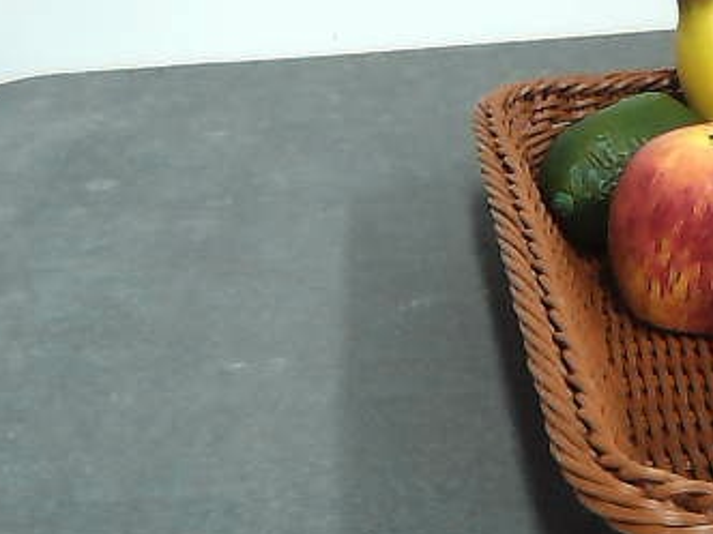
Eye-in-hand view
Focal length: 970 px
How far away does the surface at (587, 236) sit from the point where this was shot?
About 0.394 m.
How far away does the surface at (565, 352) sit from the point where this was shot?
About 0.254 m.
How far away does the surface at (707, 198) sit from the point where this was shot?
About 0.316 m.
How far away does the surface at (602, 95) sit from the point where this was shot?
About 0.443 m.
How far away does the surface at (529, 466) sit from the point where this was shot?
About 0.310 m.
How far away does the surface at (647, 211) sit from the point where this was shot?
About 0.328 m.
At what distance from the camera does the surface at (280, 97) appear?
About 0.660 m.
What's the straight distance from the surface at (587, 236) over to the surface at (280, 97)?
About 0.319 m.
